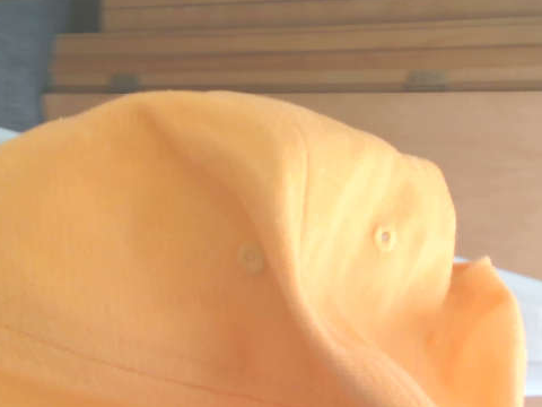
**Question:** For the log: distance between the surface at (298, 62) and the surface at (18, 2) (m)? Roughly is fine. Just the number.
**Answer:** 0.78

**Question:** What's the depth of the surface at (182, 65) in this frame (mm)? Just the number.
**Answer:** 1903

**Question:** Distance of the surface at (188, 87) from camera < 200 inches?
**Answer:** Yes

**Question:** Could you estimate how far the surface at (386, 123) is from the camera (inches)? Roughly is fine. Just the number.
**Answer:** 67

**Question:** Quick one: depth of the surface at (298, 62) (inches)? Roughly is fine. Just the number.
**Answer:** 70

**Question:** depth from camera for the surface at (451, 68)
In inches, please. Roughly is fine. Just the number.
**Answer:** 64

